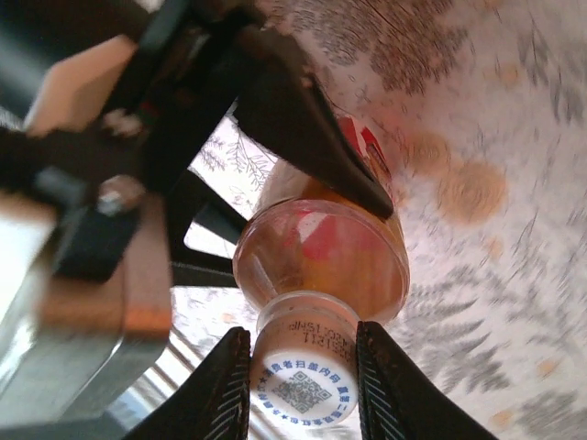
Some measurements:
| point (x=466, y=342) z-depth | 278 mm. |
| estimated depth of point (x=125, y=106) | 95 mm. |
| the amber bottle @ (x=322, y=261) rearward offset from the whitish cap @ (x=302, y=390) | 38 mm. |
